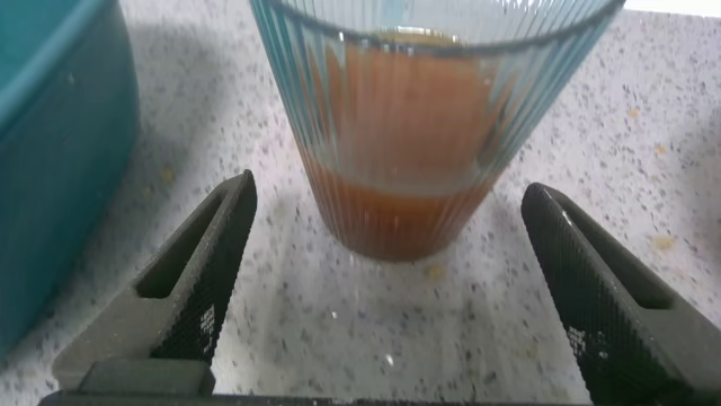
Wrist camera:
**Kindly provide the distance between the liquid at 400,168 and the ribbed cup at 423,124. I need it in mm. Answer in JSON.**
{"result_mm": 16}

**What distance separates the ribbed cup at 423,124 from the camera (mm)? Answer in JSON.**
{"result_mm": 72}

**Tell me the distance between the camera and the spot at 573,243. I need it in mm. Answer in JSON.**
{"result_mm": 95}

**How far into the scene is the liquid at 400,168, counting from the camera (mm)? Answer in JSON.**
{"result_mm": 86}

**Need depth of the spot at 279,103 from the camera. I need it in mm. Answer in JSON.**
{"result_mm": 199}

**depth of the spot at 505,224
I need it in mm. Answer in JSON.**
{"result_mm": 160}

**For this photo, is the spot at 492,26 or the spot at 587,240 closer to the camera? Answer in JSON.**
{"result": "spot at 587,240"}

